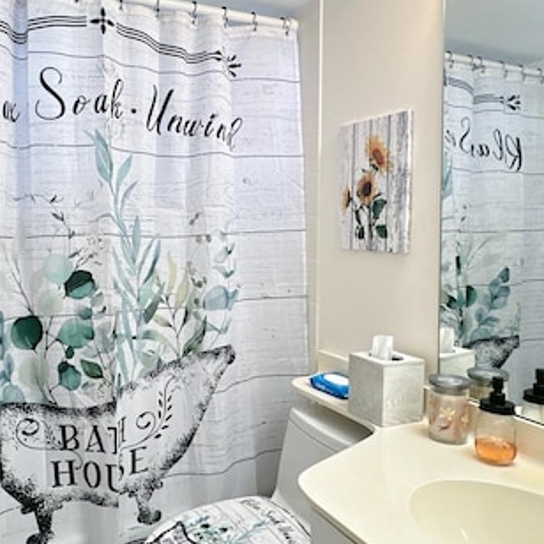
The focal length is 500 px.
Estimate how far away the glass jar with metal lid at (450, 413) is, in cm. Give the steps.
Endpoints: (448, 374), (448, 444)
Actual size ≈ 16.7 cm
Apparent size = 444 - 374 = 70 px
Depth = focal length × actual size / apparent size = 500 × 16.7 / 70 = 119.3 cm
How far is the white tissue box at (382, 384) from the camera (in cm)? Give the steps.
Endpoints: (348, 388), (425, 388)
Actual size ≈ 20.1 cm
Apparent size = 425 - 348 = 77 px
Depth = focal length × actual size / apparent size = 500 × 20.1 / 77 = 130.5 cm
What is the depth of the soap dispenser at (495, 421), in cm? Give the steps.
Endpoints: (495, 376), (495, 465)
Actual size ≈ 19.8 cm
Apparent size = 465 - 376 = 89 px
Depth = focal length × actual size / apparent size = 500 × 19.8 / 89 = 111.2 cm
